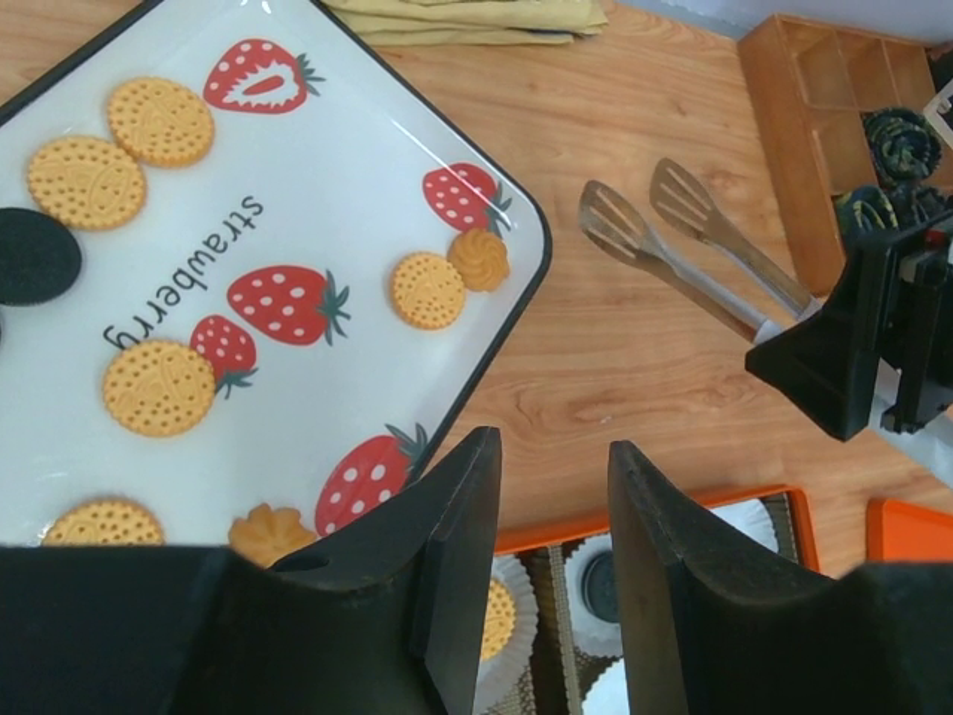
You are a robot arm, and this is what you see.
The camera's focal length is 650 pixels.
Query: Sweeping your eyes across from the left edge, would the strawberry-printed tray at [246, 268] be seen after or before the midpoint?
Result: Before.
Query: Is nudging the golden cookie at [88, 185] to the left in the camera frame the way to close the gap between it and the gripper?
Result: No.
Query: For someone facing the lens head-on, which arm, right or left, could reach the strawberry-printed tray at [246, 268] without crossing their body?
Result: Right.
